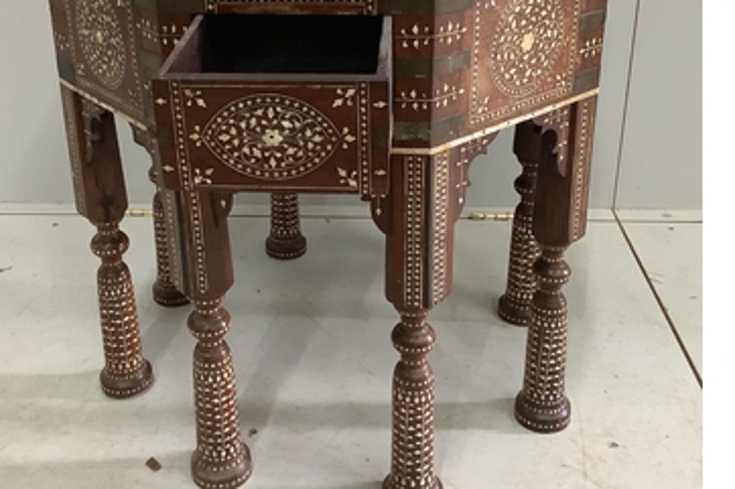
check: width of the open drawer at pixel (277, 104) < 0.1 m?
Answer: No.
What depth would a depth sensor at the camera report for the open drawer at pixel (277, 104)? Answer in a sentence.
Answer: The distance from the camera to the open drawer at pixel (277, 104) is 1.33 m.
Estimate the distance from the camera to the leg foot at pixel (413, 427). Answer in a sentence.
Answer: The range from the camera to the leg foot at pixel (413, 427) is 1.57 m.
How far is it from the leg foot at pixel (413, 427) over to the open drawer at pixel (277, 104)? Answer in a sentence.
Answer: The estimated distance from the open drawer at pixel (277, 104) to the leg foot at pixel (413, 427) is 0.47 m.
